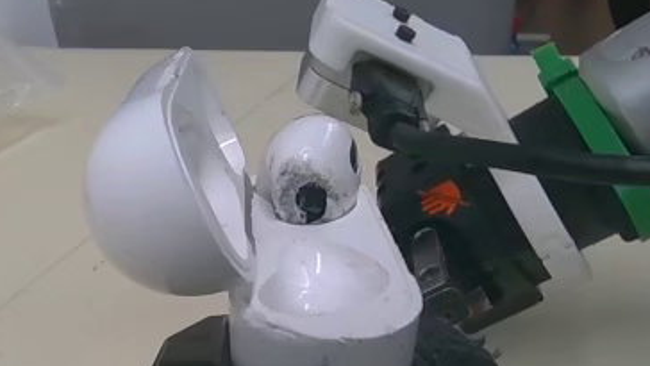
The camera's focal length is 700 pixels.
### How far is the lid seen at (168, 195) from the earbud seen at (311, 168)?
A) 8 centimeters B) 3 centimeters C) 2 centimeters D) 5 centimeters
C) 2 centimeters

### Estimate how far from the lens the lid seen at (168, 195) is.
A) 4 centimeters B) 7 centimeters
B) 7 centimeters

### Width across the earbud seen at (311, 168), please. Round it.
1 centimeter

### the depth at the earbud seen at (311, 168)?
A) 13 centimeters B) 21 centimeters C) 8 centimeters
C) 8 centimeters

